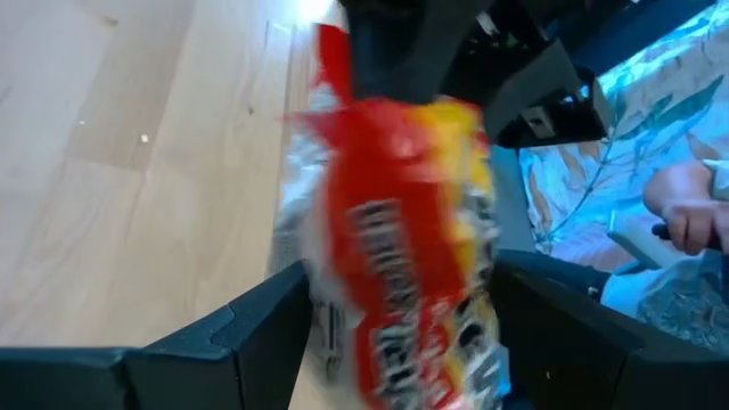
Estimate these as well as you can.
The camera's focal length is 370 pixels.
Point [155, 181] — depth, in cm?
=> The camera sees point [155, 181] at a depth of 26.0 centimetres.
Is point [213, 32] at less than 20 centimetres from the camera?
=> no
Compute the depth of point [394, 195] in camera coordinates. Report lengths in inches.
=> Along the camera's viewing axis, point [394, 195] is 3.2 inches out.
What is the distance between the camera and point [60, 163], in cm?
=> Point [60, 163] has a depth from the camera of 23.2 centimetres.
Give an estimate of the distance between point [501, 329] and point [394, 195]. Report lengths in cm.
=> From point [501, 329] to point [394, 195] it is 5.0 centimetres.
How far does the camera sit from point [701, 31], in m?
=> Along the camera's viewing axis, point [701, 31] is 1.726 metres out.
